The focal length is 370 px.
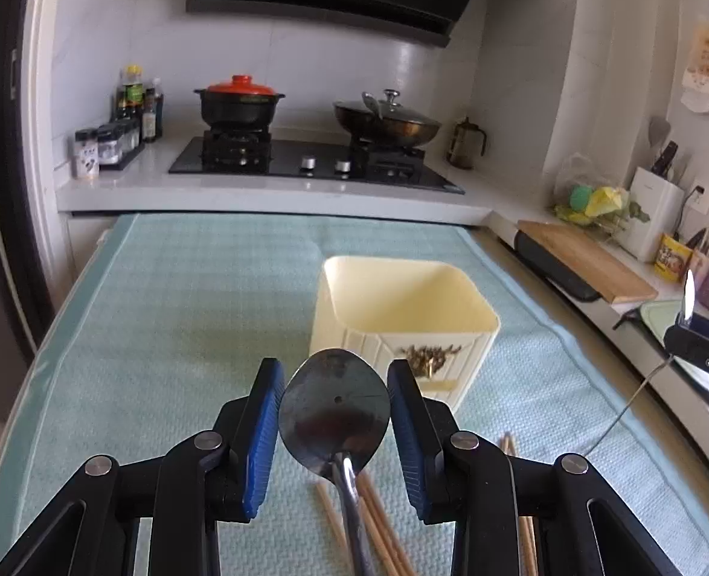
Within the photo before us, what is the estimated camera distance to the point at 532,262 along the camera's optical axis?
0.752 m

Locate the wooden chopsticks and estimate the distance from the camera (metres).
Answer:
[384,546], 0.253 metres

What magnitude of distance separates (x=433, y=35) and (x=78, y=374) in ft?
4.419

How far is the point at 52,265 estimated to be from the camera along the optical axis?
61.5 cm

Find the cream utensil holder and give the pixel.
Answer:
(406, 319)

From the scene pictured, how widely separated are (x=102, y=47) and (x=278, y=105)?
63.8 centimetres

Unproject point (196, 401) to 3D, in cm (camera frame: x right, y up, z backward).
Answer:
(-16.1, -11.8, -34.9)

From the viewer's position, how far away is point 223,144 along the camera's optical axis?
2.881ft

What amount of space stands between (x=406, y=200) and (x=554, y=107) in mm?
591

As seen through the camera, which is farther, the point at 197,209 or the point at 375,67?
the point at 375,67

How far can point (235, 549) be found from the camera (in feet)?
0.758

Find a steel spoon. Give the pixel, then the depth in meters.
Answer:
[336,407], 0.102 meters

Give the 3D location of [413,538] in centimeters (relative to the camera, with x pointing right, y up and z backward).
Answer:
(5.4, -21.4, -26.5)

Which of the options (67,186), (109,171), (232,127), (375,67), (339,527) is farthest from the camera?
(375,67)

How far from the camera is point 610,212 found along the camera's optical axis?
863 mm

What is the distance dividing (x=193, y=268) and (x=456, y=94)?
1227mm

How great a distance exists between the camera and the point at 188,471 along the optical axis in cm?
6.7

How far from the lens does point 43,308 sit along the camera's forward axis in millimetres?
649

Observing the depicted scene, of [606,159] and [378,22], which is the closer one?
[606,159]

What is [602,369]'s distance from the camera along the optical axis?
51.1cm
